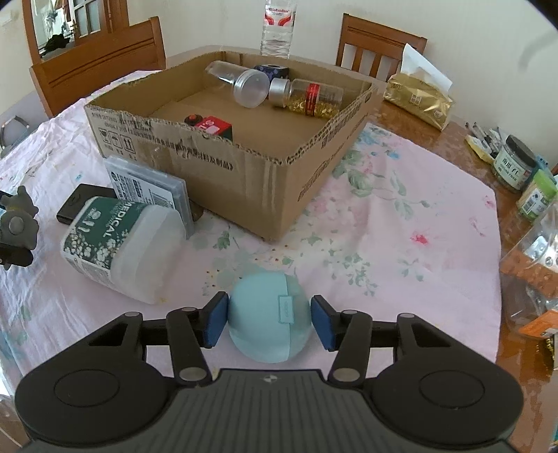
Question: What distance is the surface at (255, 240) from the camera at? Answer in mm.
Answer: Roughly 204 millimetres from the viewpoint.

Question: What distance is the surface at (74, 92) from the camera at? Answer in mm.
Answer: Roughly 432 millimetres from the viewpoint.

Question: What distance is the surface at (121, 186) from the camera at? Answer in mm.
Answer: Roughly 193 millimetres from the viewpoint.

Question: What distance is the surface at (140, 287) from the camera at? Answer in mm.
Answer: Roughly 138 millimetres from the viewpoint.

Question: What distance is the surface at (306, 162) from the camera at? Answer in mm.
Answer: Roughly 163 millimetres from the viewpoint.

Question: What distance is the surface at (161, 221) from the camera at? Answer in mm.
Answer: Roughly 157 millimetres from the viewpoint.

Question: Could you estimate how far the surface at (279, 92) is from the camera? Answer in mm.
Answer: Maybe 292 millimetres.

Question: Kindly provide the distance between the surface at (306, 162) and the surface at (255, 240). Answer in mm.
Answer: 74 millimetres

